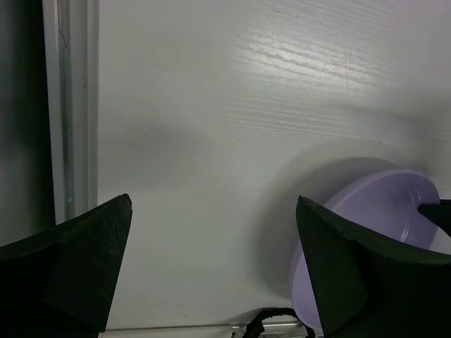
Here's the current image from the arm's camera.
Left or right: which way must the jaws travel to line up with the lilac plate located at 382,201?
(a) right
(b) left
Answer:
a
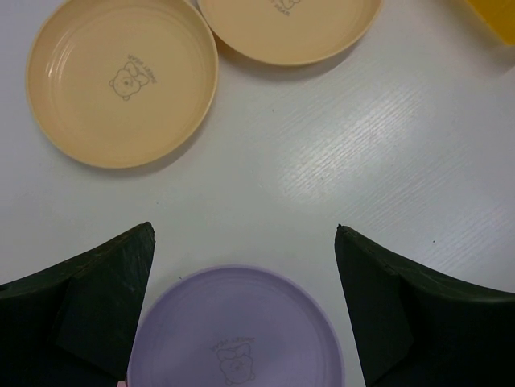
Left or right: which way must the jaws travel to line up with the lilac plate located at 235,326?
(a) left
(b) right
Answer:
a
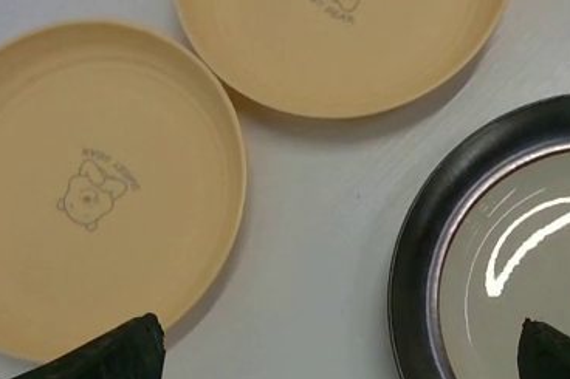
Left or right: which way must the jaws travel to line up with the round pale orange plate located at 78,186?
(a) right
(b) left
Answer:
b
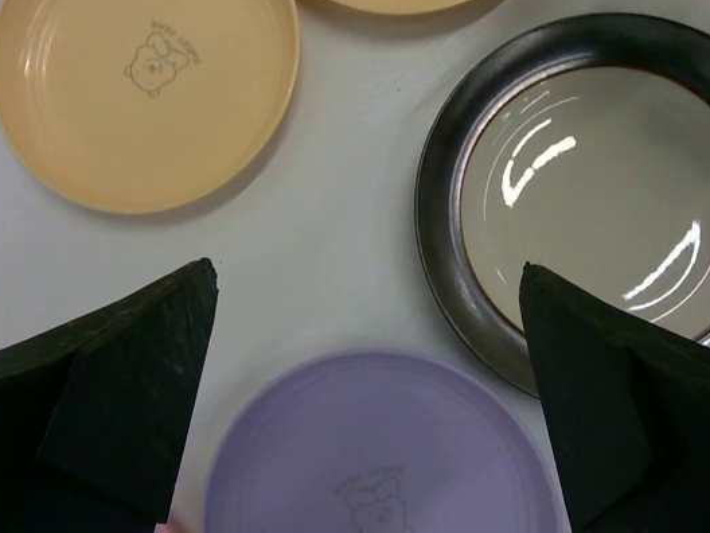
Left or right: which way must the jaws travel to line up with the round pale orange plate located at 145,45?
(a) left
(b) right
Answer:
a
